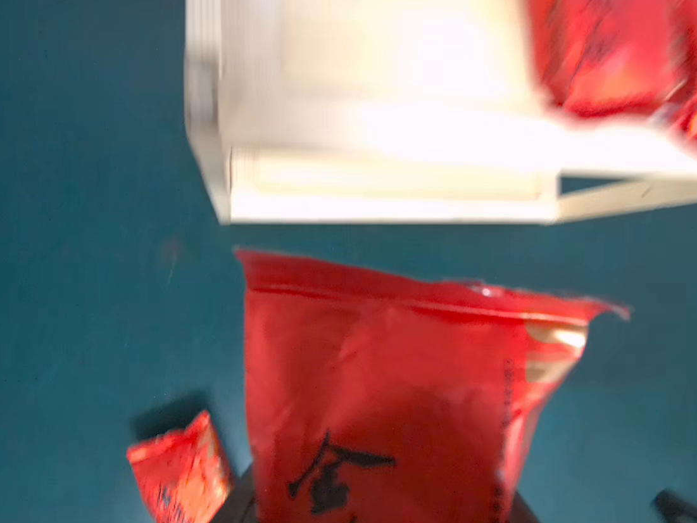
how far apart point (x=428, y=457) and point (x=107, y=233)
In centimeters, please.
31.6cm or so.
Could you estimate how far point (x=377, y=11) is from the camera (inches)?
It's roughly 5.8in from the lens.
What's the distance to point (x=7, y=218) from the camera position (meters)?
The camera is 0.307m from point (x=7, y=218).
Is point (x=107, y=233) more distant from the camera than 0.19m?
Yep
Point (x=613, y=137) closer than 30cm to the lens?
Yep
